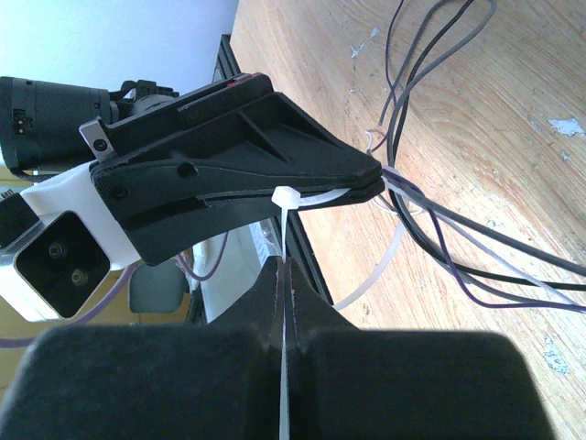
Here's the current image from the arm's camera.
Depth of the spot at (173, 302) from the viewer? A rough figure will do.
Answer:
Approximately 1636 mm.
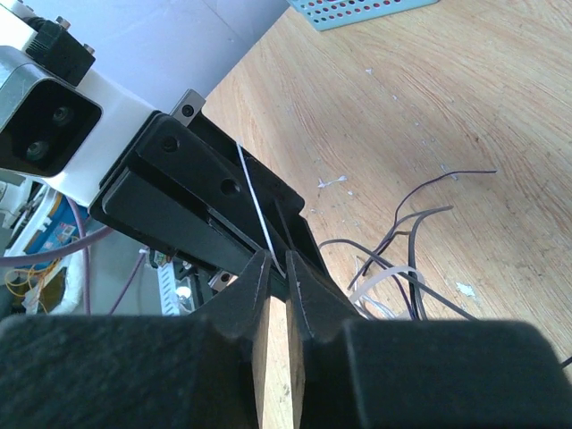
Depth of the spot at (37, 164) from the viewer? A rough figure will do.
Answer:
Approximately 144 mm.
